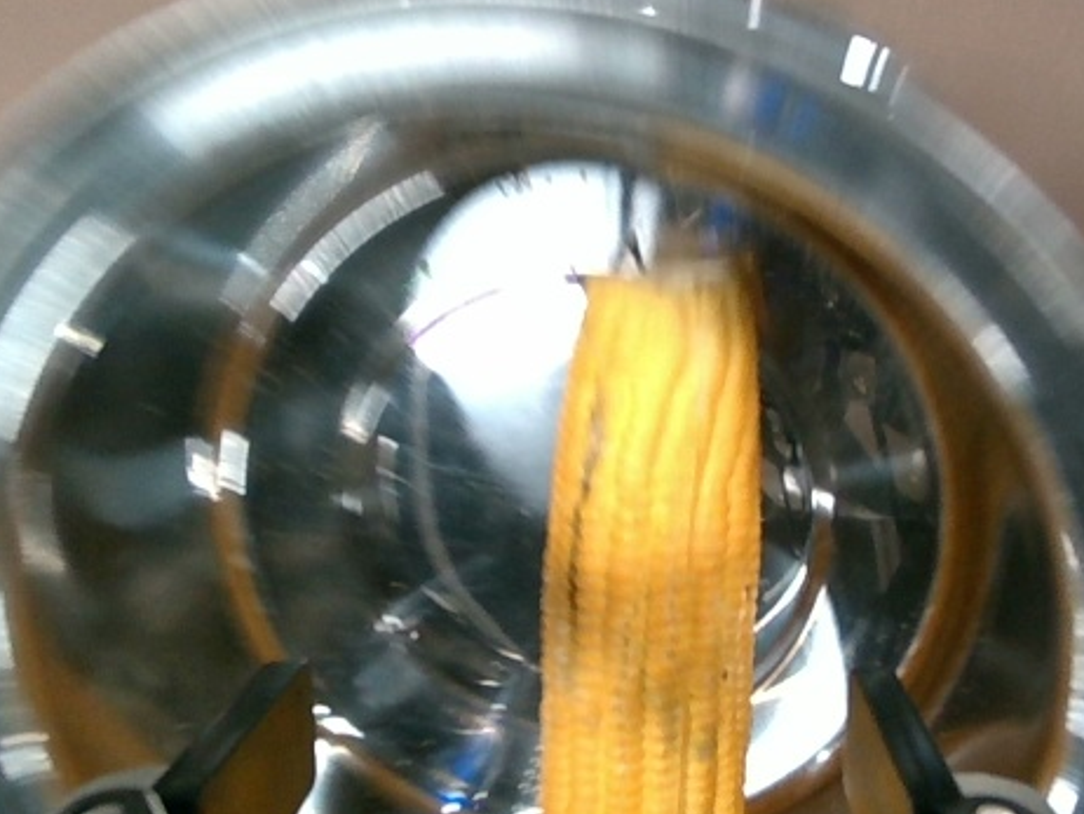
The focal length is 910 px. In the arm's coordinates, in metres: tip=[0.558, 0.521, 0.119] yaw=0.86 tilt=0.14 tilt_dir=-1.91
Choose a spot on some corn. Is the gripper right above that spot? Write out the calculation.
Corn: at (658, 592)
Where the gripper would land: (605, 645)
Gap right in the image ≈ 0.010 m
Gap up in the image ≈ 0.011 m
Image right, in the arm's axes = (cos(yaw), sin(yaw)) = (cos(0.86), sin(0.86)) = (0.652, 0.758)
Image up, in the arm's axes = (-sin(yaw), cos(yaw)) = (-0.758, 0.652)
Move = gap right × image right + gap up × image up = 0.010 × (0.652, 0.758) + 0.011 × (-0.758, 0.652) = (-0.002, 0.015) m
Goal = tip + move = (0.558, 0.521) + (-0.002, 0.015) = (0.556, 0.536) m
Length of the move = √((-0.002)² + 0.015²) = 0.015 m
Lined up (within 0.02 m)? 0.015 < 0.02, so yes
